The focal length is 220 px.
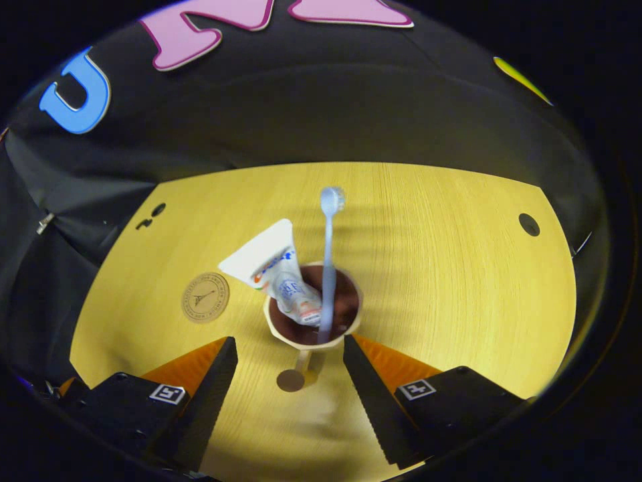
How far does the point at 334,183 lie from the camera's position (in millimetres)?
381

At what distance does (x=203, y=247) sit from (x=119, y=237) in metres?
0.38

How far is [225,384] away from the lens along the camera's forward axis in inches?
3.50

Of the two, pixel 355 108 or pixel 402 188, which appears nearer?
pixel 355 108

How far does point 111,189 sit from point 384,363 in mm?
870

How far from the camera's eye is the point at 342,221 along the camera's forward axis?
325 millimetres

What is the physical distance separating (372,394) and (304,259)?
0.23 meters

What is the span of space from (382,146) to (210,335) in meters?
0.44

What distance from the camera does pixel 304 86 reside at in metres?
0.24

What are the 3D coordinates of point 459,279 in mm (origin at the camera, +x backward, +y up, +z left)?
(-233, -53, -183)

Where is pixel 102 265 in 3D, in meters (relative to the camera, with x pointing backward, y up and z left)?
(-0.367, -0.075, 0.609)

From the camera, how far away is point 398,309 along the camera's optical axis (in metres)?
0.23

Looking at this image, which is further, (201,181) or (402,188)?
(201,181)

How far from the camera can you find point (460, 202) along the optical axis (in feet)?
1.00

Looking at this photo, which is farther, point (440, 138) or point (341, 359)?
point (440, 138)

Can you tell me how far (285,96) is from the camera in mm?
255

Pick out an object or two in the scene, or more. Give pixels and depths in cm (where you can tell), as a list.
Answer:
- toothbrush (328,254)
- desktop (446,268): 24.7 cm
- cup (346,304)
- toothpaste (275,268)

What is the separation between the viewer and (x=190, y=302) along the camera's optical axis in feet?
0.91
